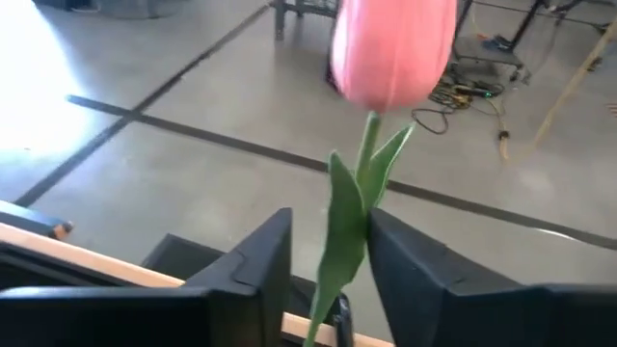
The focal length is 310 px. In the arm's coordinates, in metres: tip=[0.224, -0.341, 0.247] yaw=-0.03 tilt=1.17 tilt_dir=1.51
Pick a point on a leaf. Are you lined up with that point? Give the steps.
Leaf: pixel (345, 237)
Where the gripper would land if lowered vertically: (337, 223)
Error right in the image ≈ 0.003 m
Error up in the image ≈ -0.004 m
Image right, in the arm's axes = (cos(yaw), sin(yaw)) = (cos(-0.03), sin(-0.03)) = (1.000, -0.030)
Image up, in the arm's axes = (-sin(yaw), cos(yaw)) = (0.030, 1.000)
Move = error right * image right + error up * image up = 0.003 * (1.000, -0.030) + (-0.004) * (0.030, 1.000) = (0.003, -0.004) m
Goal = tip + move = (0.224, -0.341) + (0.003, -0.004) = (0.227, -0.345) m
Length of the move = sqrt(0.003^2 + (-0.004)^2) = 0.005 m
Lined up (within 0.02 m)? 0.005 < 0.02, so yes
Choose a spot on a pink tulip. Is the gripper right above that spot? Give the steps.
Pink tulip: pixel (395, 33)
Where the gripper would land if lowered vertically: (337, 223)
Error right in the image ≈ 0.009 m
Error up in the image ≈ 0.023 m
Image right, in the arm's axes = (cos(yaw), sin(yaw)) = (cos(-0.03), sin(-0.03)) = (1.000, -0.030)
Image up, in the arm's axes = (-sin(yaw), cos(yaw)) = (0.030, 1.000)
Move = error right * image right + error up * image up = 0.009 * (1.000, -0.030) + 0.023 * (0.030, 1.000) = (0.010, 0.023) m
Goal = tip + move = (0.224, -0.341) + (0.010, 0.023) = (0.234, -0.318) m
Length of the move = sqrt(0.010^2 + 0.023^2) = 0.025 m
Lined up (within 0.02 m)? 0.025 >= 0.02, so no
